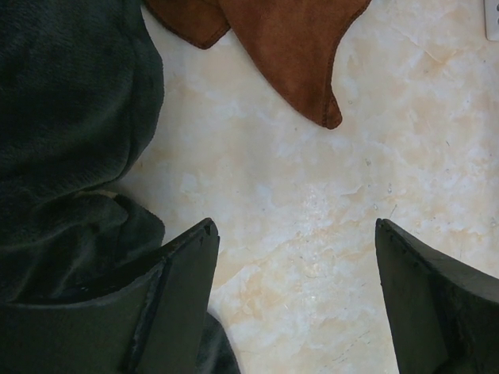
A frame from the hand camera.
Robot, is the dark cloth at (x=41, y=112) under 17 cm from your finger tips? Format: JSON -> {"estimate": true}
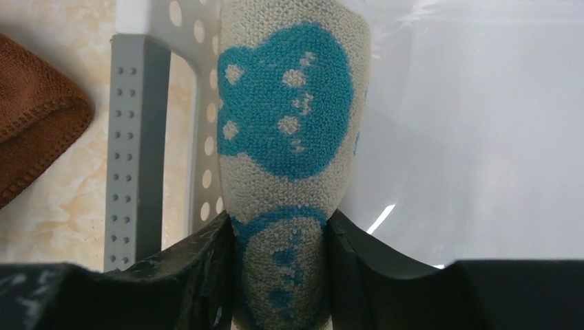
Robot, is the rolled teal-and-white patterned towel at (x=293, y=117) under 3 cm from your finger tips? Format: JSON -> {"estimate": false}
